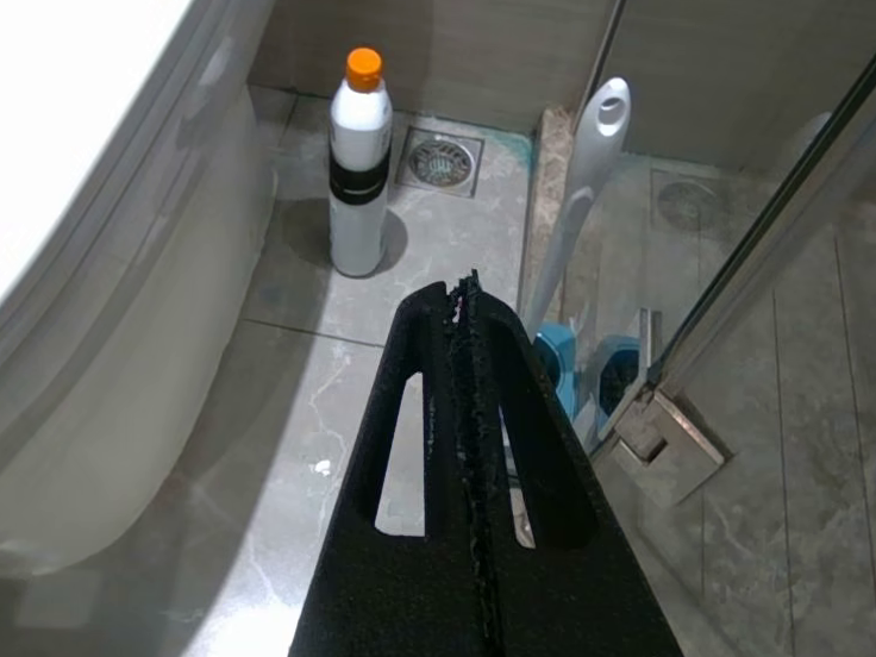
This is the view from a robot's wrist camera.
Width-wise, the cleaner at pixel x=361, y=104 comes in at 2.3 in.
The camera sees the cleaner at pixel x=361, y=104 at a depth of 26.7 in.
